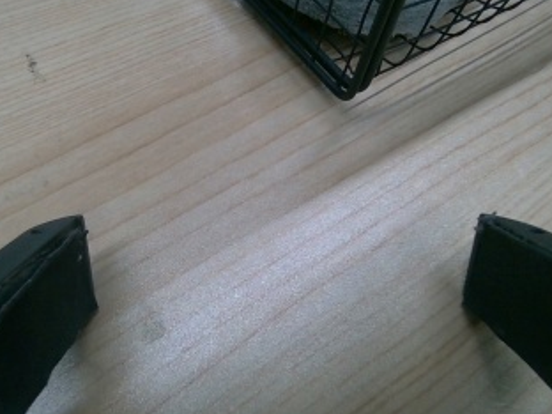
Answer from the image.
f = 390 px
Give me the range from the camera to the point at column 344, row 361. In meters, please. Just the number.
0.09
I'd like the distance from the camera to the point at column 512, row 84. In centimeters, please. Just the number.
14
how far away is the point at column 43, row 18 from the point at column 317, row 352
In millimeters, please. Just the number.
153
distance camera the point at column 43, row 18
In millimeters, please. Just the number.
139
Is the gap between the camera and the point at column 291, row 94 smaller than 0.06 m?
Nope.
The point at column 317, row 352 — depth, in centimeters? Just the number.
9
